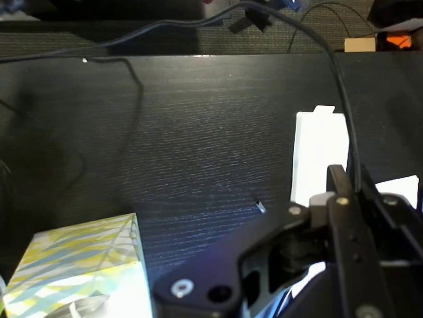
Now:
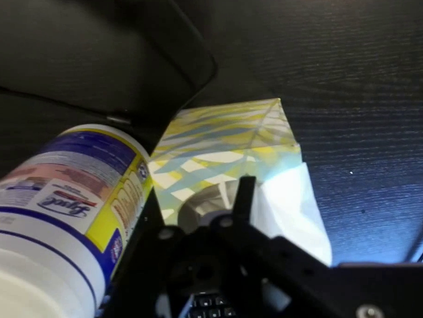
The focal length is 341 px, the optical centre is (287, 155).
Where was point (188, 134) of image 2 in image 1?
[45, 261]
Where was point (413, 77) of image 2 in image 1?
[244, 187]
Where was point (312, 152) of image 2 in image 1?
[166, 252]
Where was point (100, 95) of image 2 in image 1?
out of view
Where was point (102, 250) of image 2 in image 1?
out of view
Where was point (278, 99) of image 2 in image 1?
[133, 215]
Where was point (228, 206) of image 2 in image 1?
out of view
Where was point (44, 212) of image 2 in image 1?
out of view
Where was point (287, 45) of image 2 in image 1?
[139, 172]
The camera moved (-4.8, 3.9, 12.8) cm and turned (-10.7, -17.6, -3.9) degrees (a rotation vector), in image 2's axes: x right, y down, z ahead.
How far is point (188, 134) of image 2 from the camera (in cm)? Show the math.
Same point in image 1: (45, 261)
Lens distortion: small
Corrected for the turn = (45, 261) rotated by (10.7, 17.6, 3.9) degrees = (179, 173)
Parallax in y = 173 - 134 = 39 px
Pixels from centre = 173 - 155 = 18 px
Depth = (focal length × move down - pixels from centre × move ahead) / parallax = (341 × 3.9 - 18 × 12.8) / 39 = (1329.9 - 230.4) / 39 = 1099.5 / 39 = 28.2 cm
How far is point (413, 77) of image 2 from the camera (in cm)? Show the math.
Same point in image 1: (244, 187)
Lens distortion: small
Corrected for the turn = (244, 187) rotated by (10.7, 17.6, 3.9) degrees = (350, 123)
Parallax in x = 350 - 413 = -63 px
Pixels from centre = 350 - 287 = 63 px
Depth = (focal length × move right - pixels from centre × move ahead) / parallax = (341 × (-4.8) - 63 × 12.8) / (-63) = (-1636.8 - 806.4) / (-63) = -2443.2 / (-63) = 38.8 cm
